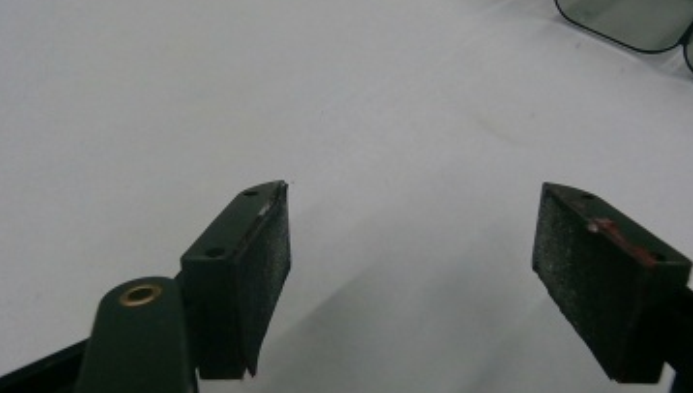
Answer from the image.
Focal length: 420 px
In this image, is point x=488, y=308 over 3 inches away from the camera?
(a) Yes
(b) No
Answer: (a) Yes
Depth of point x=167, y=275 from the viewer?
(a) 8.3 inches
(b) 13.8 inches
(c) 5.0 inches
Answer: (c) 5.0 inches
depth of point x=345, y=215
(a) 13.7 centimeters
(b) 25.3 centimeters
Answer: (a) 13.7 centimeters
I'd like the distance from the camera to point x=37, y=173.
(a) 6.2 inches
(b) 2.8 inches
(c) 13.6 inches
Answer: (a) 6.2 inches
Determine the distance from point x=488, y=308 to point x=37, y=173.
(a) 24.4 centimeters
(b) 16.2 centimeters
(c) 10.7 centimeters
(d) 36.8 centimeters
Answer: (b) 16.2 centimeters
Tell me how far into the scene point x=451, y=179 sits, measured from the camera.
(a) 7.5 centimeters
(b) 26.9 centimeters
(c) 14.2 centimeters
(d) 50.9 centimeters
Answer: (c) 14.2 centimeters
